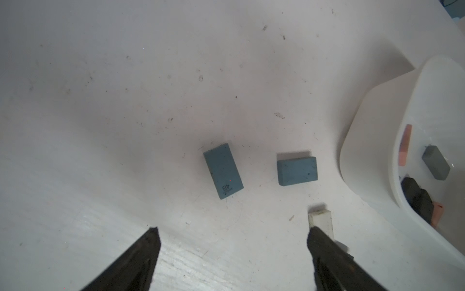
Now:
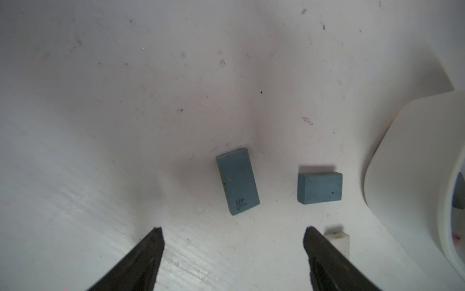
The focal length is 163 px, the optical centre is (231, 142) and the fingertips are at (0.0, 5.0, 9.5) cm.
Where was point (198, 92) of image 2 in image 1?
[183, 103]
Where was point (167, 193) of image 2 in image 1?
[165, 186]
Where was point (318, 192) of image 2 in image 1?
[295, 174]
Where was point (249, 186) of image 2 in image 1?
[233, 173]
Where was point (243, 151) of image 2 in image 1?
[224, 145]
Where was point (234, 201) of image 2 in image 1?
[221, 187]
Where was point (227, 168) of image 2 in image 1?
[212, 161]
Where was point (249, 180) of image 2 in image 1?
[232, 169]
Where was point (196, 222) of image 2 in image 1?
[192, 209]
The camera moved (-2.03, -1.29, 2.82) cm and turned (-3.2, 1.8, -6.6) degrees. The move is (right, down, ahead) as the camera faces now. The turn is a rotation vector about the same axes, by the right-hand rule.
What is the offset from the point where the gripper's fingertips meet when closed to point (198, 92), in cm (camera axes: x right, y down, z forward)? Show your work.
Match in image 1: (183, 103)
Lens distortion: small
Without the rotation = (183, 103) rotated by (3.2, -1.8, 6.6) degrees = (182, 87)
Parallax in x = 182 - 198 = -16 px
Pixels from centre = 182 - 231 = -49 px
Depth = (focal length * move right - pixels from centre * move ahead) / parallax = (163 * (-2.03) - (-49) * 2.82) / (-16) = (-330.89 - (-138.18)) / (-16) = -192.71 / (-16) = 12.0 cm
Right of the camera: about -2.5 cm
Down from the camera: about -3.4 cm
Offset = (right, down, depth) - fingertips = (-2.5, -3.4, 12.0) - (0.0, 5.0, 9.5) = (-2.5, -8.4, 2.5) cm
If I closed now, would that point be between the fingertips? no
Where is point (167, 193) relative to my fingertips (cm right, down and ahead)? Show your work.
Match in image 1: (165, 186)
Lens distortion: small
Without the rotation = (165, 186) rotated by (3.2, -1.8, 6.6) degrees = (156, 169)
Parallax in y = 169 - 193 = -24 px
Pixels from centre = 169 - 142 = 27 px
Depth = (focal length * move down - pixels from centre * move ahead) / parallax = (163 * (-1.29) - 27 * 2.82) / (-24) = (-210.27 - 76.14) / (-24) = -286.41 / (-24) = 11.9 cm
Right of the camera: about -4.7 cm
Down from the camera: about 3.5 cm
Offset = (right, down, depth) - fingertips = (-4.7, 3.5, 11.9) - (0.0, 5.0, 9.5) = (-4.7, -1.5, 2.4) cm
If I closed now, would that point be between the fingertips? no
